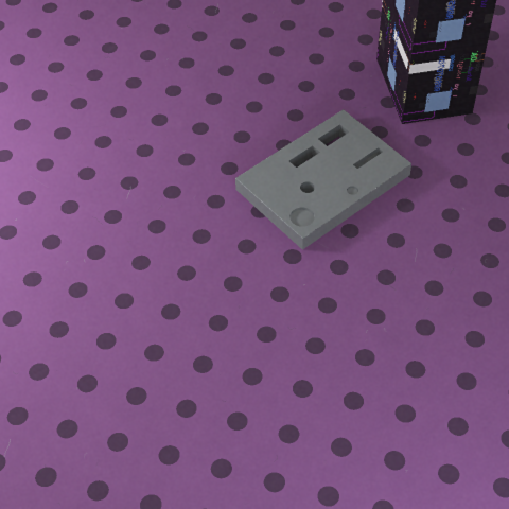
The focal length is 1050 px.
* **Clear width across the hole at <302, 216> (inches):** 1
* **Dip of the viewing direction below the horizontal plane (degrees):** 53
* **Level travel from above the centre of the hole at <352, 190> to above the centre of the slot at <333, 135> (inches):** 3
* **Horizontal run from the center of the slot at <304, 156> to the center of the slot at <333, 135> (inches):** 2
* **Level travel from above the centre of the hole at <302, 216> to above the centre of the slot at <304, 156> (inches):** 3
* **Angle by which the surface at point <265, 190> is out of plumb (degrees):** 90
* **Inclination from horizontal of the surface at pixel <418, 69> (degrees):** 90
